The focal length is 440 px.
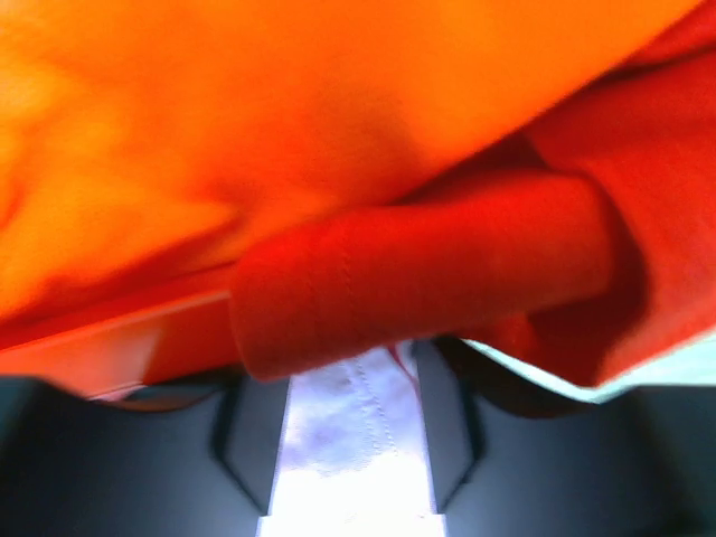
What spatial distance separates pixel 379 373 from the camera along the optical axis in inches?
6.07

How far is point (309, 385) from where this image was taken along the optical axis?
0.156m

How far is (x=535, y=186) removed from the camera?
0.273 ft

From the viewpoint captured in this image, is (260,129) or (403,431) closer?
(260,129)

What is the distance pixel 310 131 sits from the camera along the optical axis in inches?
3.45

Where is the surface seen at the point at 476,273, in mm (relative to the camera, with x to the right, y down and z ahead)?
(21, 1, 80)

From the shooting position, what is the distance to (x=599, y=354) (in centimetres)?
8.8

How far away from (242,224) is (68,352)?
49mm

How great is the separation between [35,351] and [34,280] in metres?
0.017

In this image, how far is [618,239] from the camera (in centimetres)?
7.7

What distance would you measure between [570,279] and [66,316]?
0.370ft

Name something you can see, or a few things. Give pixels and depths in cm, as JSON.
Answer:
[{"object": "pale hem", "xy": [352, 452], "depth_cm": 16.1}]

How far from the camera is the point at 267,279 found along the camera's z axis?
8.4cm

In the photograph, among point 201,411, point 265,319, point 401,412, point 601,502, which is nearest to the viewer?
point 601,502

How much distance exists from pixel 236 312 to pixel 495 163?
0.062 m

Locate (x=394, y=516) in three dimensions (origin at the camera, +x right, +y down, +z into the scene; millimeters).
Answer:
(13, 93, 163)

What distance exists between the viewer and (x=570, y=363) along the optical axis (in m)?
0.092
